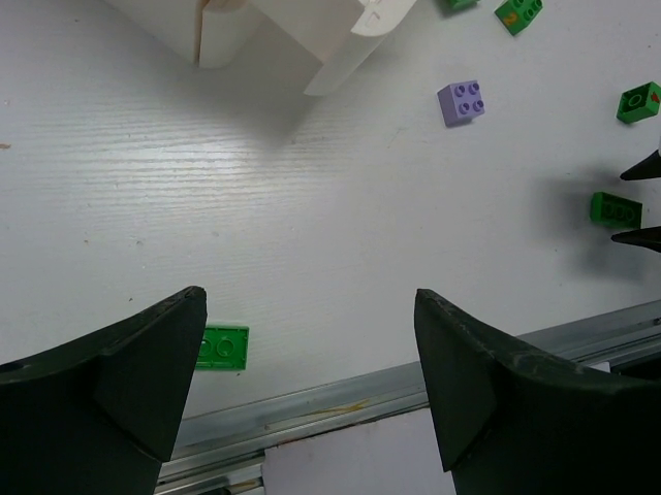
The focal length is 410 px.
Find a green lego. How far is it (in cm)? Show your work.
Pixel: (614, 211)
Edges: (612, 227), (620, 197)
Apparent span = √((620 - 612)² + (227 - 197)²) = 31 px
Actual span ≈ 3.5 cm
Distance = focal length × actual span / apparent span = 410 × 3.5 / 31 = 46.3 cm
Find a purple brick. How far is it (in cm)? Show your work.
Pixel: (460, 98)
Edges: (441, 108), (480, 96)
Apparent span = √((480 - 441)² + (108 - 96)²) = 41 px
Actual span ≈ 3.7 cm
Distance = focal length × actual span / apparent span = 410 × 3.7 / 41 = 37.0 cm
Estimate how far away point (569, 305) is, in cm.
42.4
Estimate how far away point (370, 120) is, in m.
0.355
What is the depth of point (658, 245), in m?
0.387
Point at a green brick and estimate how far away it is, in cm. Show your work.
Pixel: (223, 350)
Edges: (221, 368), (223, 326)
Apparent span = √((223 - 221)² + (368 - 326)²) = 42 px
Actual span ≈ 3.1 cm
Distance = focal length × actual span / apparent span = 410 × 3.1 / 42 = 30.3 cm
